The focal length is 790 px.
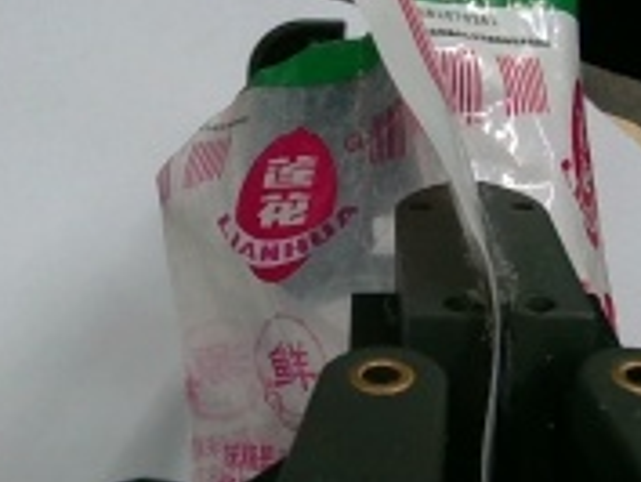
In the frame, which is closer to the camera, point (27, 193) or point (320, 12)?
point (27, 193)

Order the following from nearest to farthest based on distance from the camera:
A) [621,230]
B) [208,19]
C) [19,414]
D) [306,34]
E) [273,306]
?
[273,306] → [306,34] → [19,414] → [621,230] → [208,19]

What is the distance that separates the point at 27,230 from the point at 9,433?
104 millimetres

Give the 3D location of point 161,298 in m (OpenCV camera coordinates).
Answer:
(-0.071, 0.026, 0.368)

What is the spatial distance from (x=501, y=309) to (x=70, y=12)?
0.474 meters

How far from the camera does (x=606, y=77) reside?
1.602 m

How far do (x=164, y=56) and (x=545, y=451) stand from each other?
0.438 metres

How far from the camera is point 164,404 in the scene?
333mm

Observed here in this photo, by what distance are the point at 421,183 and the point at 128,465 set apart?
0.736ft

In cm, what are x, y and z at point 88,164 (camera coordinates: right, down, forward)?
(-11.8, -4.0, 41.6)

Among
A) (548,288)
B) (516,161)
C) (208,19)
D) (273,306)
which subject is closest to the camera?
(548,288)

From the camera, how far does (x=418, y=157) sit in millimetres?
135

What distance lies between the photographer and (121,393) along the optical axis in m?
0.335

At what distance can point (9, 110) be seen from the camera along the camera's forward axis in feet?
1.427

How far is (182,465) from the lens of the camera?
0.317 metres

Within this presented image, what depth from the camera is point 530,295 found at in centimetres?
8.4

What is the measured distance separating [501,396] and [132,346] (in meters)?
0.287

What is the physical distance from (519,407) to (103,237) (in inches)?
13.01

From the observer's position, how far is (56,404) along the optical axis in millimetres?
329

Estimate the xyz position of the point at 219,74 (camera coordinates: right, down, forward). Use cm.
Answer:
(-6.0, -10.1, 47.6)

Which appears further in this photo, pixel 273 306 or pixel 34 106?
pixel 34 106

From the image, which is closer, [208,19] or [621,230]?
[621,230]

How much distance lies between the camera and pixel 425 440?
0.064 m
